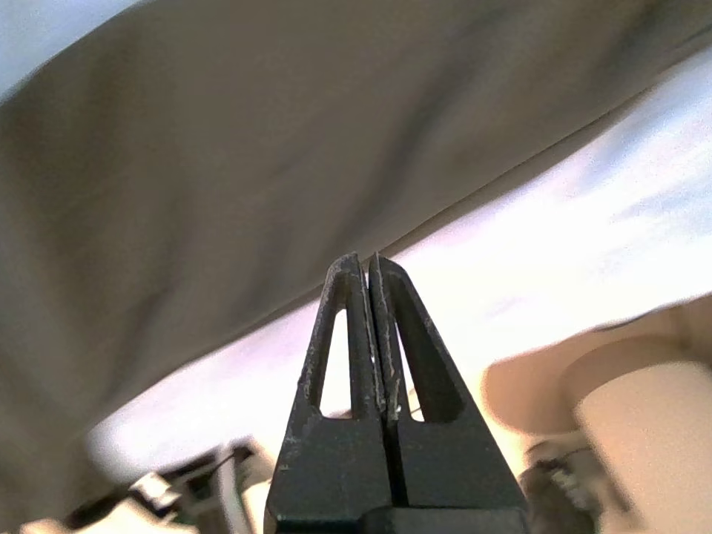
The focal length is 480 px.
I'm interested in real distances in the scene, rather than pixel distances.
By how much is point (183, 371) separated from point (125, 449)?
0.323ft

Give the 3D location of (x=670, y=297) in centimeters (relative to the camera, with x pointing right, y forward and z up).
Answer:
(20.8, 33.0, -2.1)

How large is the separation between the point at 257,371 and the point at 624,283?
0.852ft

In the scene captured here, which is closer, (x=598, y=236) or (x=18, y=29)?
(x=18, y=29)

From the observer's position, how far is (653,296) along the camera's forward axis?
0.341 metres

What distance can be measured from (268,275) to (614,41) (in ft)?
0.767

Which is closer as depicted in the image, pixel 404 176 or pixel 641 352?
pixel 404 176

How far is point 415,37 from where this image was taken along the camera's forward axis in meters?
0.249

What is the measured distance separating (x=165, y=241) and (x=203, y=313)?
0.186ft

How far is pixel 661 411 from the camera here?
1052 millimetres

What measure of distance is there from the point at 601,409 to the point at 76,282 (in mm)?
1178

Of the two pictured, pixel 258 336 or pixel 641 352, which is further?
pixel 641 352

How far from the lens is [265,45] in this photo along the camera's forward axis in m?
0.238

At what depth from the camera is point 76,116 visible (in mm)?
245

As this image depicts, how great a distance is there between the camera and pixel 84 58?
0.761 ft

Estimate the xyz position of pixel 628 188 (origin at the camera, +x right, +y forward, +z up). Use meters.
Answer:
(0.164, 0.299, 0.048)

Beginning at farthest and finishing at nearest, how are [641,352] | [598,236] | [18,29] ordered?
[641,352], [598,236], [18,29]

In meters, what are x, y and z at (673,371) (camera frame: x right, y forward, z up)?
(0.723, 1.131, -0.239)

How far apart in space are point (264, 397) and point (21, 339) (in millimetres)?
167

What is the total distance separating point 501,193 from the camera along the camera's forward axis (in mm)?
293

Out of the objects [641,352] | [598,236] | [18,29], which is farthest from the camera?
[641,352]

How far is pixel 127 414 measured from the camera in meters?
0.357

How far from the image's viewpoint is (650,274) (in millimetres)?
331
